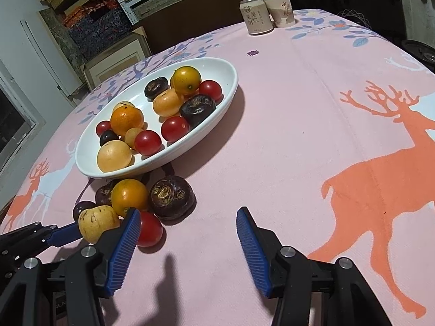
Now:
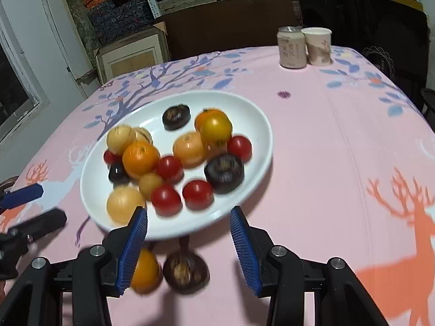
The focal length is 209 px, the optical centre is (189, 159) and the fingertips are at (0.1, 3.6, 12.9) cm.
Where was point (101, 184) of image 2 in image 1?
[93, 150]
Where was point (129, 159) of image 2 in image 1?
[114, 118]
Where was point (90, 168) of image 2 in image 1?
[83, 143]
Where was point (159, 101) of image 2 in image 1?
[140, 80]
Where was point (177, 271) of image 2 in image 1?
[161, 193]
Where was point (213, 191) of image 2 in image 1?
[188, 124]
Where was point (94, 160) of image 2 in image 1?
[87, 136]
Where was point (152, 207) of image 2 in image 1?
[137, 154]
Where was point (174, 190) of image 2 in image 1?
[153, 131]
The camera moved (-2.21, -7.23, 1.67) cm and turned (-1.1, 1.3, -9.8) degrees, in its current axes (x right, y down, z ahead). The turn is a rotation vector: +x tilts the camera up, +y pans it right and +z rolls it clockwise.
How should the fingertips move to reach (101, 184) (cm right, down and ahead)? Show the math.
Same point in image 1: (93, 150)
Lens distortion: small
With the camera's turn undone = (93, 150) rotated by (1.1, -1.3, 9.8) degrees = (90, 129)
Shift in y = 129 − 184 = -55 px
Pixels from centre = 129 − 159 = -30 px
Depth = (focal length × move down − pixels from centre × move ahead) ÷ shift = (209 × (-7.23) − (-30) × 1.67) ÷ (-55) = (-1511.07 − (-50.1)) ÷ (-55) = -1460.97 ÷ (-55) = 26.6 cm
Right of the camera ≈ -12.0 cm
Down from the camera ≈ 3.5 cm
From the fingertips = (right, down, depth) − fingertips = (-12.0, 3.5, 26.6) − (0.1, 3.6, 12.9) = (-12.1, -0.1, 13.7) cm
If I closed now, would that point be between the fingertips? no
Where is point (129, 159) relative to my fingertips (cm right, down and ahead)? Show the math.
Same point in image 1: (114, 118)
Lens distortion: small
With the camera's turn undone = (114, 118) rotated by (1.1, -1.3, 9.8) degrees = (117, 101)
Shift in y = 101 − 159 = -58 px
Pixels from centre = 101 − 159 = -58 px
Depth = (focal length × move down − pixels from centre × move ahead) ÷ shift = (209 × (-7.23) − (-58) × 1.67) ÷ (-58) = (-1511.07 − (-96.86)) ÷ (-58) = -1414.21 ÷ (-58) = 24.4 cm
Right of the camera ≈ -7.2 cm
Down from the camera ≈ 0.1 cm
From the fingertips = (right, down, depth) − fingertips = (-7.2, 0.1, 24.4) − (0.1, 3.6, 12.9) = (-7.3, -3.5, 11.5) cm
If I closed now, would that point be between the fingertips? no
